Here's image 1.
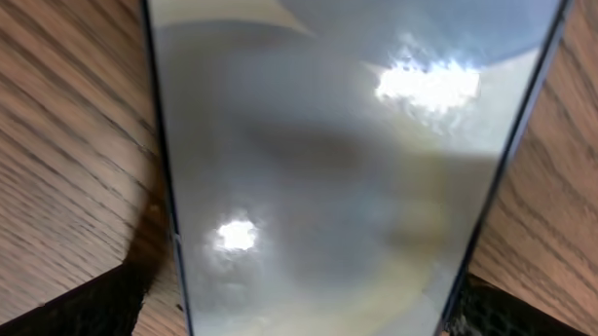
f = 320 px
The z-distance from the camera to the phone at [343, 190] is 75 millimeters.
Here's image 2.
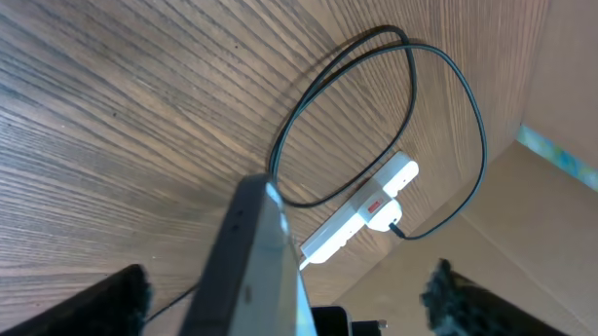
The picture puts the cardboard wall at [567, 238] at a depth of 640 millimeters.
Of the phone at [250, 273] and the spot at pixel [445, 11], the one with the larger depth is the spot at pixel [445, 11].
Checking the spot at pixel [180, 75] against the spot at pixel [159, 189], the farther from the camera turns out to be the spot at pixel [159, 189].
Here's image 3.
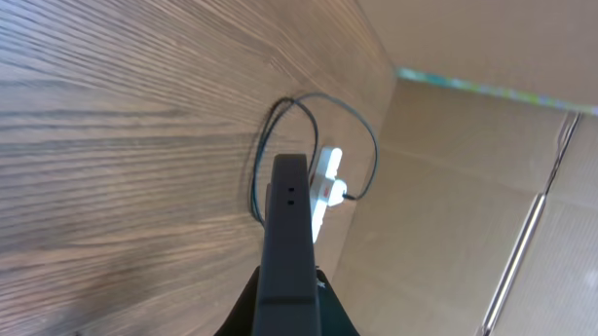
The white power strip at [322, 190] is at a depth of 600 millimeters.
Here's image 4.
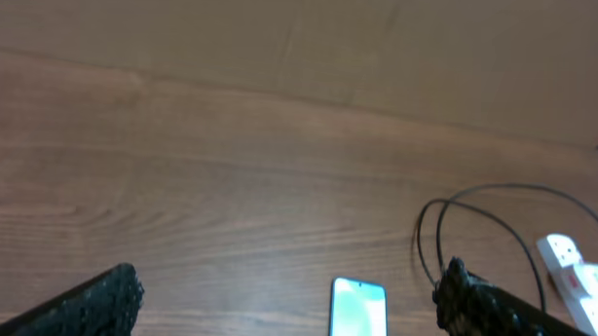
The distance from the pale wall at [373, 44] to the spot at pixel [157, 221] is 425 millimeters.
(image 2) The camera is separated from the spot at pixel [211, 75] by 212 millimeters.
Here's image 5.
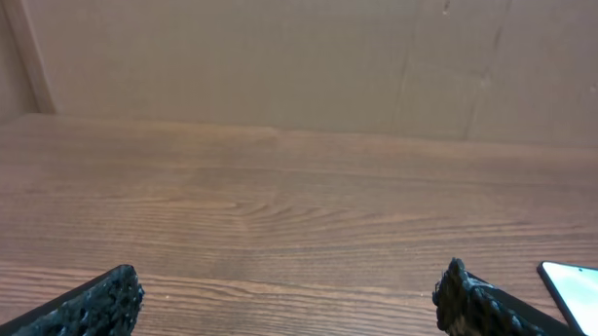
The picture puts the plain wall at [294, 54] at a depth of 564 millimeters.
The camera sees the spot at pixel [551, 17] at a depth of 520 millimeters.
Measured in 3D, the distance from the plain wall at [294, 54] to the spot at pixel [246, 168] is 232 millimeters.
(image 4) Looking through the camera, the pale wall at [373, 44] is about 520 millimeters away.
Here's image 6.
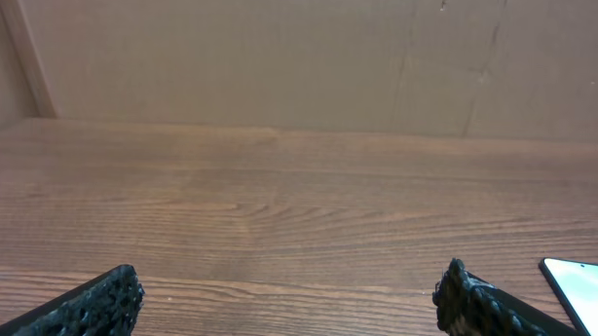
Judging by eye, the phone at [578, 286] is 299 millimeters from the camera.
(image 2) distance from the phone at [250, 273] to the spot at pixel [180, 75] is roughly 177 millimeters
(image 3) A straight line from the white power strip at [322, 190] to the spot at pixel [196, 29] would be 384 millimeters long.
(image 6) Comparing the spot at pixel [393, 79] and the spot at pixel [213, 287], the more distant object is the spot at pixel [393, 79].
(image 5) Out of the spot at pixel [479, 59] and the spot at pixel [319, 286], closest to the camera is the spot at pixel [319, 286].
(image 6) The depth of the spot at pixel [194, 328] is 257 millimeters.
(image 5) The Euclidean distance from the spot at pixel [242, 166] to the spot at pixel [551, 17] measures 557 millimeters.
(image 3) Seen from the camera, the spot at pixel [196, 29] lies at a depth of 282 millimeters.
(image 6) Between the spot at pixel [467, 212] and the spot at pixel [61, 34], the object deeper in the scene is the spot at pixel [61, 34].
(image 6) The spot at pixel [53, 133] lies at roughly 576 millimeters from the camera.
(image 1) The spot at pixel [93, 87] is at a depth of 70 millimeters.
